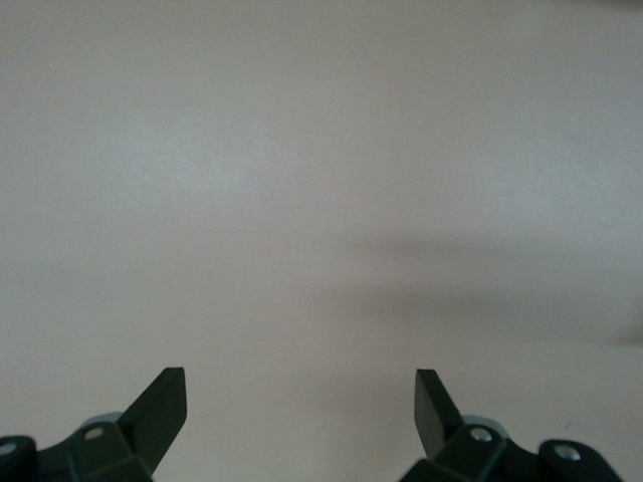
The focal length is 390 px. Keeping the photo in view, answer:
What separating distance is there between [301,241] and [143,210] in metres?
0.25

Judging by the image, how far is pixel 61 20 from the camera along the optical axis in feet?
1.88

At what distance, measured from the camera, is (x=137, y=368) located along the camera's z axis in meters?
0.64

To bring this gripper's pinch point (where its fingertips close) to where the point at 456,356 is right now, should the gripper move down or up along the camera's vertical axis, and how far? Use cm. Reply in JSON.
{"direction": "down", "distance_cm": 12.1}

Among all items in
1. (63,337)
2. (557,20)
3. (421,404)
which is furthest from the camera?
(63,337)

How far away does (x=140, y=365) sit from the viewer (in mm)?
634

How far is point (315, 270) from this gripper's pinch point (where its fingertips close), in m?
0.45

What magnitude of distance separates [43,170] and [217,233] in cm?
28.4

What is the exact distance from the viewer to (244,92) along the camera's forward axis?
585 mm

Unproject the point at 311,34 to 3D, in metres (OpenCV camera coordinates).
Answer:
(-0.019, -0.314, 0.576)

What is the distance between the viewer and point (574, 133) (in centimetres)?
59.4

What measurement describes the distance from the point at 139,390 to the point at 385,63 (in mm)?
651

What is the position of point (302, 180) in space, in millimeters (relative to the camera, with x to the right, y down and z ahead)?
(-33, -100, 601)

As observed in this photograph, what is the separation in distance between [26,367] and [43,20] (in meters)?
0.54

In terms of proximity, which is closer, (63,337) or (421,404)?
(421,404)

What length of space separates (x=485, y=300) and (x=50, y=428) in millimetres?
750

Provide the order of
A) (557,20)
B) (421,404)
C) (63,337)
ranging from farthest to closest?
(63,337) → (557,20) → (421,404)

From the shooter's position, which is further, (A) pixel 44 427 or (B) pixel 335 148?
(A) pixel 44 427

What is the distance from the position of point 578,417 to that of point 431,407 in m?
0.69

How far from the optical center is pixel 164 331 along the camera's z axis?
628 mm

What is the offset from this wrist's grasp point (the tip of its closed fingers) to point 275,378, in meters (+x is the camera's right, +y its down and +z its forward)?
(-0.070, 0.156, 0.473)

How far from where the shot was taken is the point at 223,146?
59.4 cm

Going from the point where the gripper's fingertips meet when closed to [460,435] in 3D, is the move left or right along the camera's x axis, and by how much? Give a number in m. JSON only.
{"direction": "right", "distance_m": 0.050}

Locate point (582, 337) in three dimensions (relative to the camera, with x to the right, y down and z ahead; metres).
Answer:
(0.422, 0.152, 0.632)

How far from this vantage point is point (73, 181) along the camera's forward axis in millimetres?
599

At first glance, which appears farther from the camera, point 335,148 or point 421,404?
point 335,148

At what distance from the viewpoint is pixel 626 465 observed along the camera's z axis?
2.159ft
